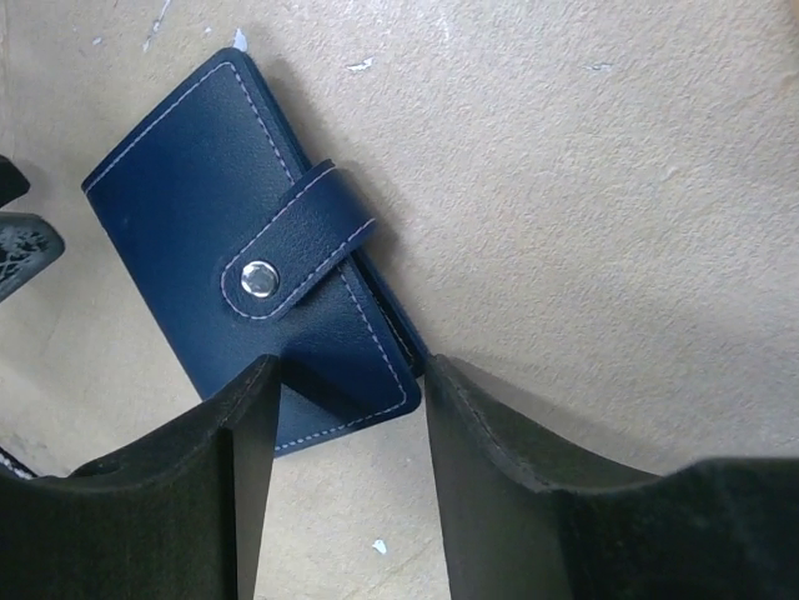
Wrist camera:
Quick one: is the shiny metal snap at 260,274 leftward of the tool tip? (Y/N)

Y

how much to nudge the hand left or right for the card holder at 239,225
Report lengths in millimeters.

left by 30 millimeters

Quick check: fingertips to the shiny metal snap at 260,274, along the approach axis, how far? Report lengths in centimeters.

approximately 1.0 centimeters

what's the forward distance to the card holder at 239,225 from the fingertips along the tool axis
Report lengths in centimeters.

approximately 2.8 centimeters

